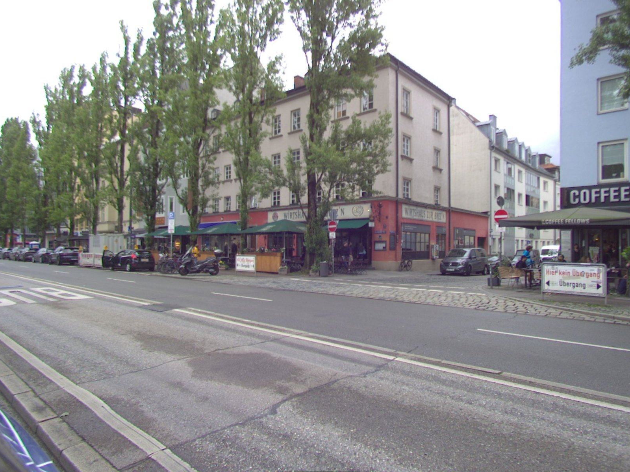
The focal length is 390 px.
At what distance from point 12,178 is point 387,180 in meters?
75.0

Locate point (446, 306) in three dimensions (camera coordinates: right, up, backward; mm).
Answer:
(3568, -1855, -10575)

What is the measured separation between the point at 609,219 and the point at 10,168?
8799cm

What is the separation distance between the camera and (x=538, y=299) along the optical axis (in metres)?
10.8

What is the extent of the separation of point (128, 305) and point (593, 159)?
1987 cm

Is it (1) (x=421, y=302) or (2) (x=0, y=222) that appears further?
(2) (x=0, y=222)

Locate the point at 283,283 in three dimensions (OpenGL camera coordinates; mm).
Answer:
(-1347, -2001, -17105)

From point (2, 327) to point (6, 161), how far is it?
8365 cm

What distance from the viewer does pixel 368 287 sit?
15.0 m

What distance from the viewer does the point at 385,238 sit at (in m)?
25.5

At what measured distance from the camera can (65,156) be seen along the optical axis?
159ft

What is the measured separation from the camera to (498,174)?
41186 mm

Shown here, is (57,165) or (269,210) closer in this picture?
(269,210)

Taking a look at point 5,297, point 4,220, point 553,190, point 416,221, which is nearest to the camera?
point 5,297

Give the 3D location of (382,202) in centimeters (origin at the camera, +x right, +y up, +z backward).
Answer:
(445, 212, -2570)

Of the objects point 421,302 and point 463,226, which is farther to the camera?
point 463,226

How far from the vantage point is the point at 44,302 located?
978cm

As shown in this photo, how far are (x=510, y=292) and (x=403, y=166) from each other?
1514cm

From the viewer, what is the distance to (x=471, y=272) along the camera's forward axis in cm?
2526

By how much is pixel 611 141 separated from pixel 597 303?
36.1 ft

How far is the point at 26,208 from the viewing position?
65.8 metres

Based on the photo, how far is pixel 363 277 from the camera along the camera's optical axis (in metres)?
21.1

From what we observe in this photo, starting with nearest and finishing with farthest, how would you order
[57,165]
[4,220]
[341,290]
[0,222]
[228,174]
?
[341,290] → [228,174] → [57,165] → [0,222] → [4,220]
